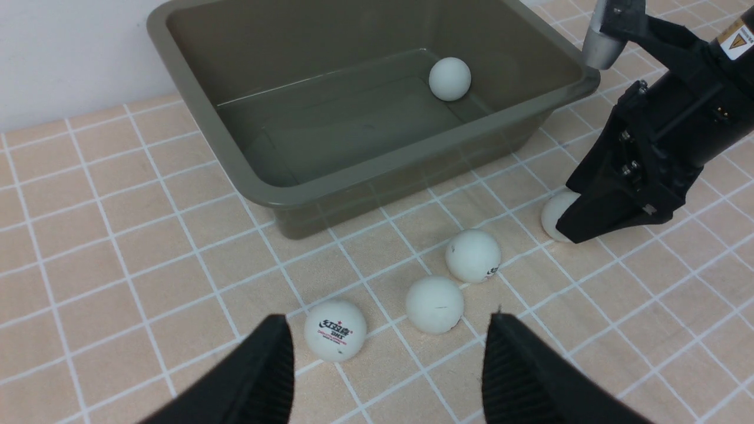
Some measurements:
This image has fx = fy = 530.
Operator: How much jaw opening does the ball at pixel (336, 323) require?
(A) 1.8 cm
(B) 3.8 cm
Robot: (B)
